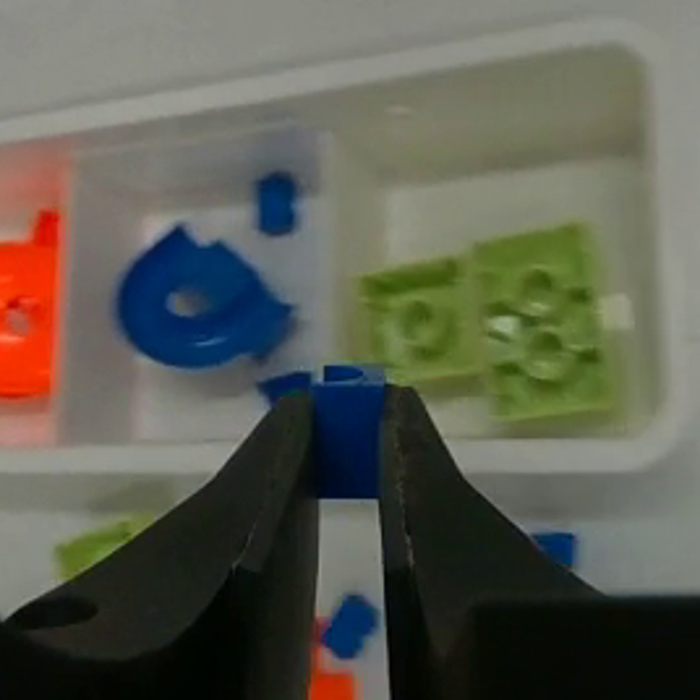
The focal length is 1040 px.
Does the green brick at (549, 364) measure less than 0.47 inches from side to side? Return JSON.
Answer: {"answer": false}
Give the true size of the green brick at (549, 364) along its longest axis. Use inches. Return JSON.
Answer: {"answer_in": 1.8}
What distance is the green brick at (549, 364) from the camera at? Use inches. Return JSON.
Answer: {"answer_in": 10.2}
